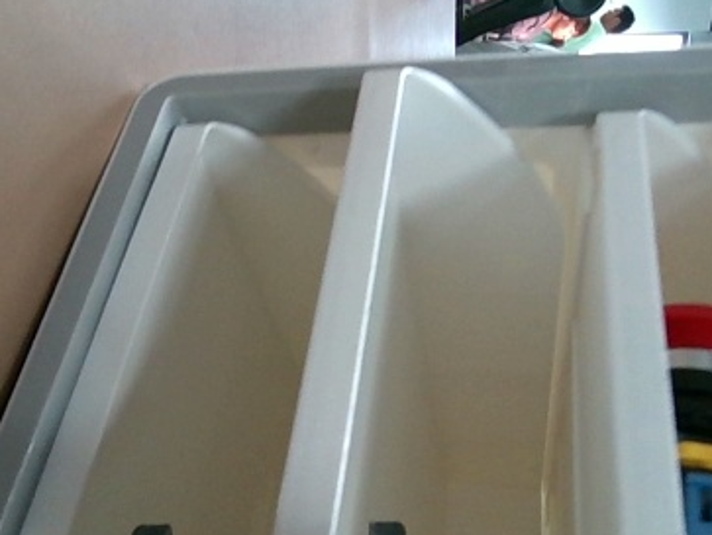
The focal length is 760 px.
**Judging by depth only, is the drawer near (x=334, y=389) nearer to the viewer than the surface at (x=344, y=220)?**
yes

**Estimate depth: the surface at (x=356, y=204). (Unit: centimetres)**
19.9

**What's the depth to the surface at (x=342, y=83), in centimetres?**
23.6

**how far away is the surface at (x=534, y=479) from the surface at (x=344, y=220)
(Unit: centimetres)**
19.8

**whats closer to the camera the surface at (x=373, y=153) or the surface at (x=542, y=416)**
surface at (x=373, y=153)

